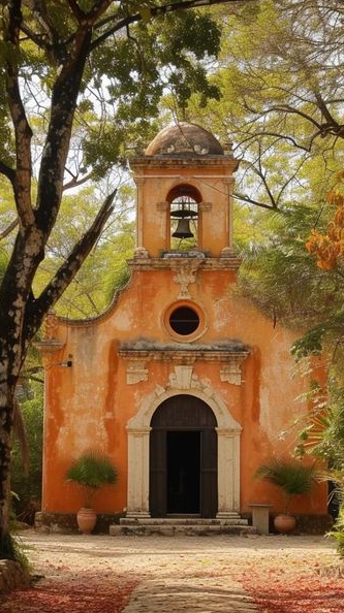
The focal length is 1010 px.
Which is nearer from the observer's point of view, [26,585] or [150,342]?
[26,585]

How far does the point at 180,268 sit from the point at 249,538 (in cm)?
613

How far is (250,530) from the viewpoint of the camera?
20881 millimetres

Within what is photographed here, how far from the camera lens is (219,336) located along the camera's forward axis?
22.5 metres

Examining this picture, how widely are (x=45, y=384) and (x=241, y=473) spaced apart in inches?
187

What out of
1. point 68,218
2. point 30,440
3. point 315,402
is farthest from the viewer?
point 68,218

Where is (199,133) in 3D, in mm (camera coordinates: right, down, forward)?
(639, -3949, 23292)

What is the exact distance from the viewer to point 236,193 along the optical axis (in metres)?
26.7

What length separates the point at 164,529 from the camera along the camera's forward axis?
20.8 meters

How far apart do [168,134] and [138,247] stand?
111 inches

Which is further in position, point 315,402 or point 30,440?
point 30,440

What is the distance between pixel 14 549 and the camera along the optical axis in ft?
36.1

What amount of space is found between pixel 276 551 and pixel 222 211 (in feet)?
29.4

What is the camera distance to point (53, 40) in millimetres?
11845

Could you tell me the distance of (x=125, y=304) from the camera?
22.7 meters

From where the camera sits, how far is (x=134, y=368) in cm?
2222

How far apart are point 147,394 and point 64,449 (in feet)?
7.11

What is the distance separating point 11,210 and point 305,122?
1551 centimetres

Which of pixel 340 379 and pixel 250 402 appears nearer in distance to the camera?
pixel 340 379

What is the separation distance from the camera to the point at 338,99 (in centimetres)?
1649

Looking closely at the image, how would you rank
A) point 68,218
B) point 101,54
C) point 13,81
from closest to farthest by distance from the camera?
point 13,81 → point 101,54 → point 68,218

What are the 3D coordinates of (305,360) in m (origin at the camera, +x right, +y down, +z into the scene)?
(2.38, 0.97, 18.03)

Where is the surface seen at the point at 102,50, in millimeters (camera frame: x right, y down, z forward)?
(-947, -3512, 14025)
